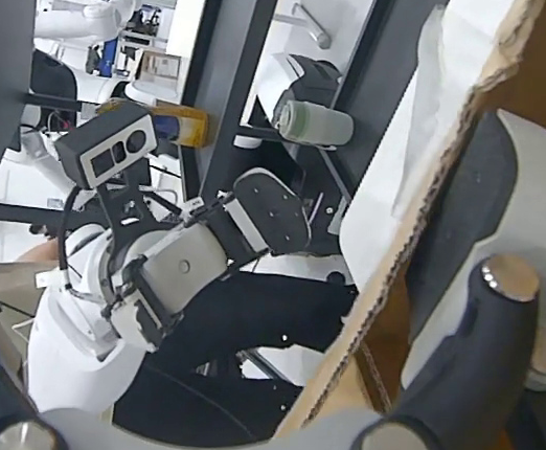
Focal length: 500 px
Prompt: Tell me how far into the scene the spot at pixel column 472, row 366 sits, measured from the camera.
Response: The spot at pixel column 472, row 366 sits about 0.07m away.

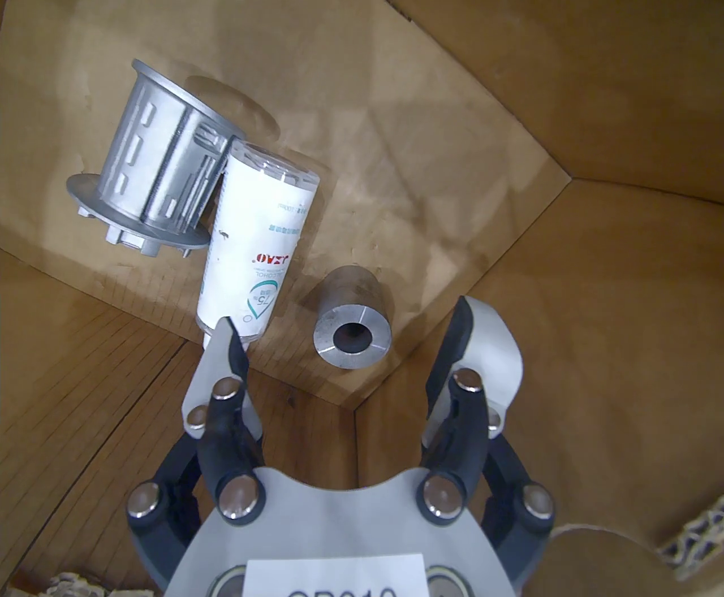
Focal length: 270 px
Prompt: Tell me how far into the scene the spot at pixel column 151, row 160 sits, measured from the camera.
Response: The spot at pixel column 151, row 160 sits about 0.10m away.

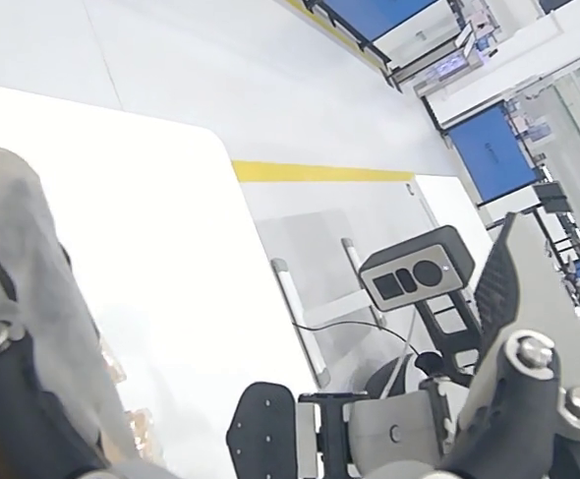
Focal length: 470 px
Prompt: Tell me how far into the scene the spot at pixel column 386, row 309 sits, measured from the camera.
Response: The spot at pixel column 386, row 309 sits about 0.32m away.

